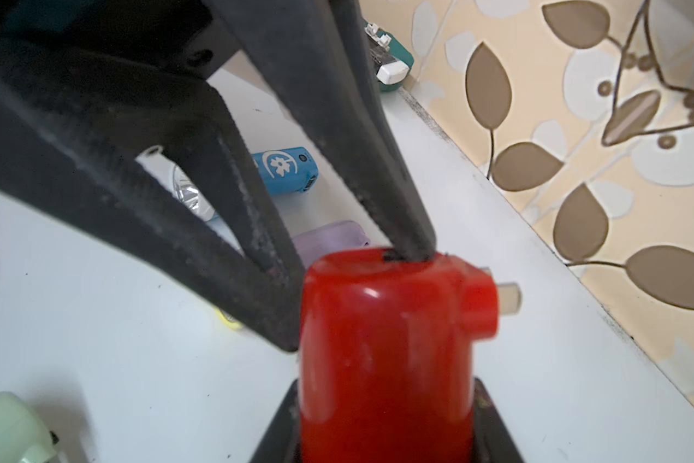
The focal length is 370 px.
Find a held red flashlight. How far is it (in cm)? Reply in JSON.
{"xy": [381, 384], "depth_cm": 6.5}
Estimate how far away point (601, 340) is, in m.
0.423
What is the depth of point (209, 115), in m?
0.104
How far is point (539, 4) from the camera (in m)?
0.474
